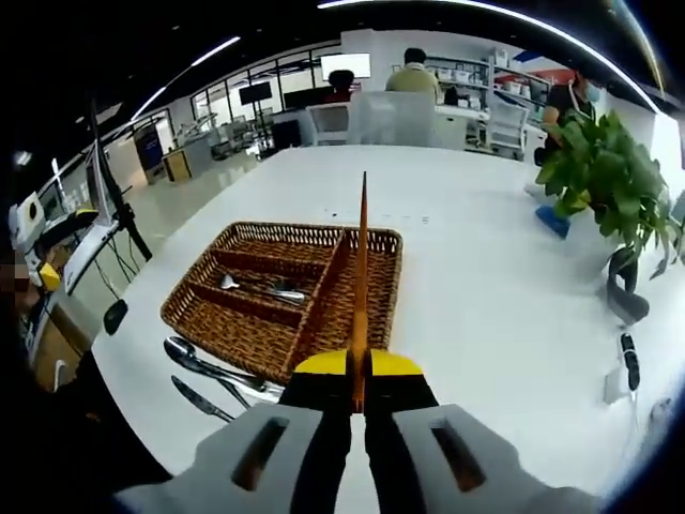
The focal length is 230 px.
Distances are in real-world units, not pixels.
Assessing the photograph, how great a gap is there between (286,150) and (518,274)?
3.675ft

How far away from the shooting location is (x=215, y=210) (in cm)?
60.8

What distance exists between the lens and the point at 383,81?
132.45 inches

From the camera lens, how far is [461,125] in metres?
2.215

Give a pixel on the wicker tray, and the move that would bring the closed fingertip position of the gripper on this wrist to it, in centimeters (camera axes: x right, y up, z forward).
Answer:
[381,287], offset (3.0, 0.1, 20.5)

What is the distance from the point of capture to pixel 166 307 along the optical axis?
10.63 inches

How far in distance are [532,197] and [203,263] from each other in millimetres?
890

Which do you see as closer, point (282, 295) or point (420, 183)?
point (282, 295)

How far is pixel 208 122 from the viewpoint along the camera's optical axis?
408.1 cm

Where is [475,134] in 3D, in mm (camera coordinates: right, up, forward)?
(1673, 1597, 2472)

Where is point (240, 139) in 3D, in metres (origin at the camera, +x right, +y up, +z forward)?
(-2.824, 2.768, 4.628)

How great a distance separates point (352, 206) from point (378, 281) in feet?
0.816

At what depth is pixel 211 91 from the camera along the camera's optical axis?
4.015m

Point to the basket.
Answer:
(280, 305)

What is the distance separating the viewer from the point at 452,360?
24.2cm

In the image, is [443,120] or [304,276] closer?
[304,276]

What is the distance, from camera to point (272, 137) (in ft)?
13.503

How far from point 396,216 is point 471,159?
0.563m

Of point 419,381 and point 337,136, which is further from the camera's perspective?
point 337,136
